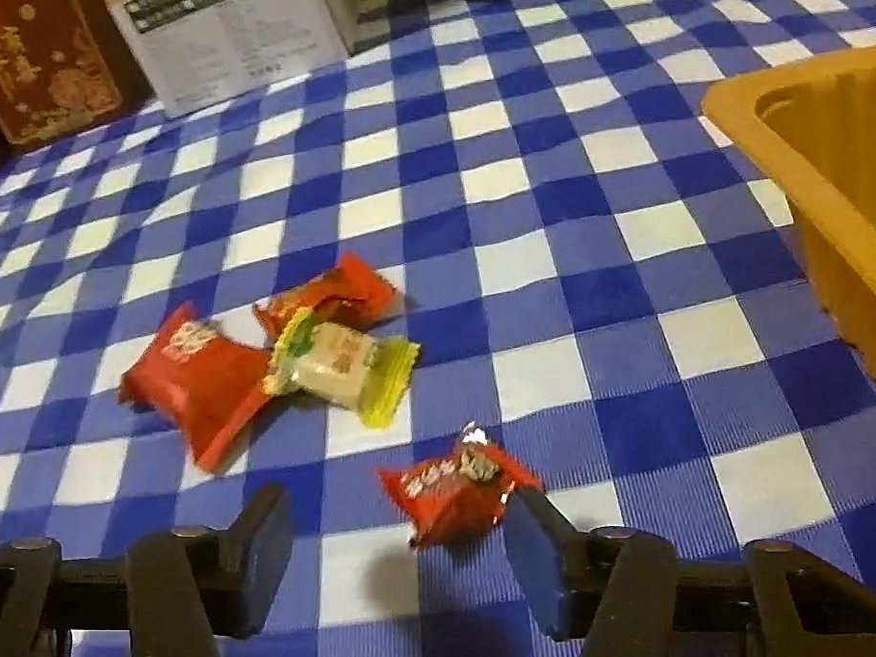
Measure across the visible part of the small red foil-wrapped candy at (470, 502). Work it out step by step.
True size ≈ 2.4 cm
Opposite edges: (446, 454), (486, 533)
Apparent size = sqrt((486 - 446)^2 + (533 - 454)^2) = 89 px
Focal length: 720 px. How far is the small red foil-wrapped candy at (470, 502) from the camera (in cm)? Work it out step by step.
Distance = focal length * true size / apparent size = 720 * 2.4 / 89 = 19.4 cm
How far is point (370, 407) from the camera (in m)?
0.23
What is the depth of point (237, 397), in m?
0.23
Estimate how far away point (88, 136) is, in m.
0.49
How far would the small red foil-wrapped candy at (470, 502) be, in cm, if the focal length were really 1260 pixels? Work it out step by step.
Distance = focal length * true size / apparent size = 1260 * 2.4 / 89 = 34.0 cm
